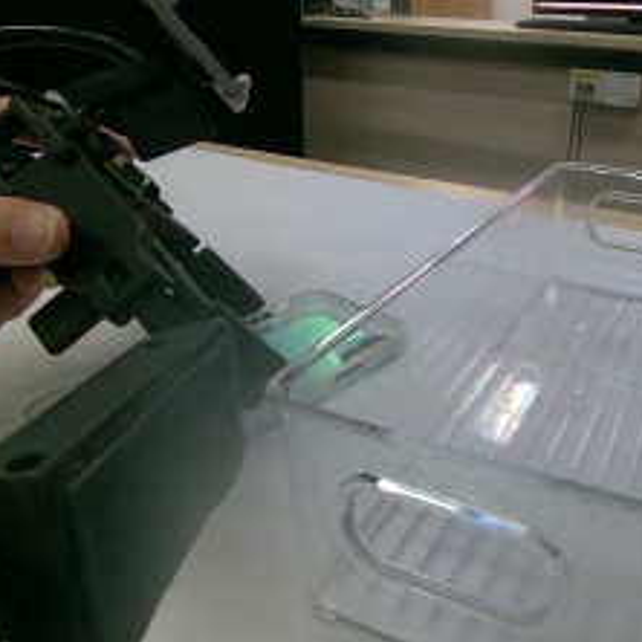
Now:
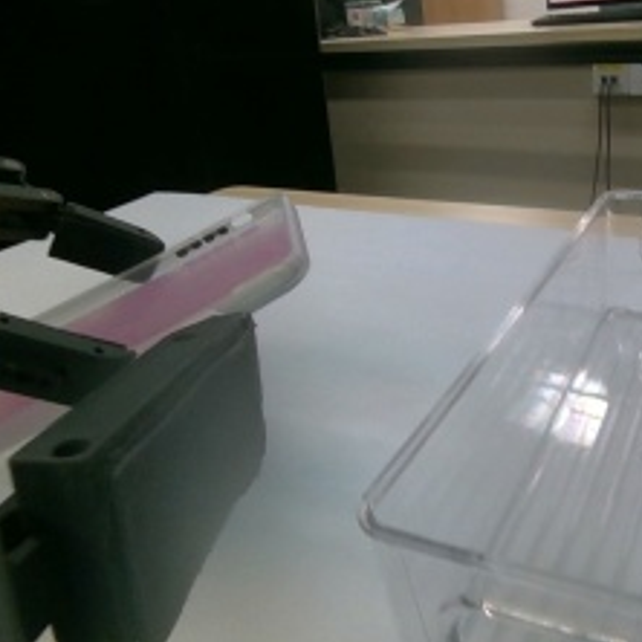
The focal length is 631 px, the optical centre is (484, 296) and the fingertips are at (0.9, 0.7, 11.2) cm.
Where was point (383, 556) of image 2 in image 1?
[286, 433]
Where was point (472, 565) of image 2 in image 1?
[377, 439]
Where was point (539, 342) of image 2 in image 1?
[478, 301]
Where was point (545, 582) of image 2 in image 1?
[446, 458]
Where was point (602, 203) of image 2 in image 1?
[553, 172]
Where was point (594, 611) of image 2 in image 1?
[491, 488]
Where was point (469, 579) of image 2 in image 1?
[372, 456]
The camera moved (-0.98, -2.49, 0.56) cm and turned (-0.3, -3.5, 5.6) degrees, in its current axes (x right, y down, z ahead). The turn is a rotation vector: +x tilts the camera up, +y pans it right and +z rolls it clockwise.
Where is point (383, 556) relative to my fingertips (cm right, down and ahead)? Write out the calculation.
Match in image 1: (286, 433)
Lens distortion: small
Without the rotation = (286, 433) rotated by (0.3, 3.5, -5.6) degrees = (342, 444)
Shift in y = 444 − 556 = -112 px
Pixels from centre = 444 − 296 = 148 px
Depth = (focal length × move down − pixels from centre × move ahead) / shift = (631 × (-2.49) − 148 × 0.56) / (-112) = (-1571.19 − 82.88) / (-112) = -1654.07 / (-112) = 14.8 cm
Right of the camera = (x − centre x) × depth / focal length = (383 − 484) × 14.8 / 631 = -2.4 cm
Down from the camera = (y − centre y) × depth / focal length = (556 − 296) × 14.8 / 631 = 6.1 cm
Offset = (right, down, depth) − fingertips = (-2.4, 6.1, 14.8) − (0.9, 0.7, 11.2) = (-3.3, 5.4, 3.6) cm
Between the fingers? no
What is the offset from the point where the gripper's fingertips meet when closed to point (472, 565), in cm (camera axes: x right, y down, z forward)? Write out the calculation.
Match in image 1: (377, 439)
Lens distortion: small
Without the rotation = (377, 439) rotated by (0.3, 3.5, -5.6) degrees = (430, 442)
Shift in y = 442 − 565 = -123 px
Pixels from centre = 442 − 296 = 146 px
Depth = (focal length × move down − pixels from centre × move ahead) / shift = (631 × (-2.49) − 146 × 0.56) / (-123) = (-1571.19 − 81.76) / (-123) = -1652.95 / (-123) = 13.4 cm
Right of the camera = (x − centre x) × depth / focal length = (472 − 484) × 13.4 / 631 = -0.3 cm
Down from the camera = (y − centre y) × depth / focal length = (565 − 296) × 13.4 / 631 = 5.7 cm
Offset = (right, down, depth) − fingertips = (-0.3, 5.7, 13.4) − (0.9, 0.7, 11.2) = (-1.2, 5.0, 2.2) cm
Between the fingers? no
